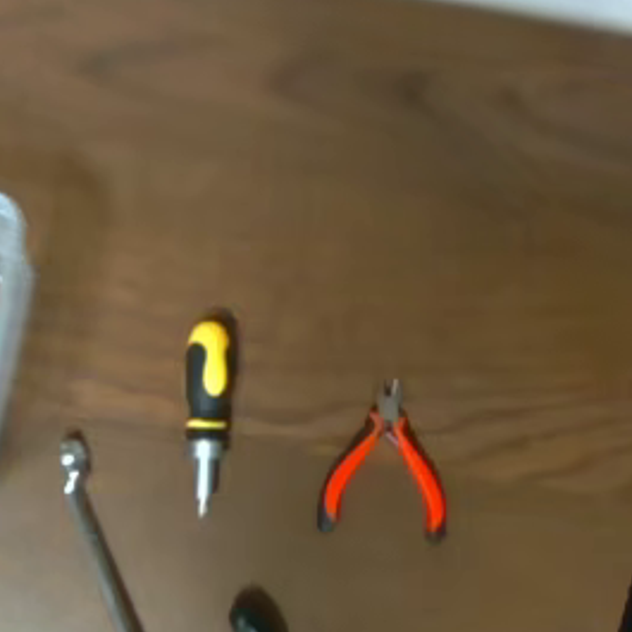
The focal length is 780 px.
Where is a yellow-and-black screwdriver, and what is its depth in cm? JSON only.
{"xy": [211, 342], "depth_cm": 48.6}
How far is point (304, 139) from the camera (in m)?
0.55
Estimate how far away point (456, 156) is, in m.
0.55
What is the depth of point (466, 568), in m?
0.49
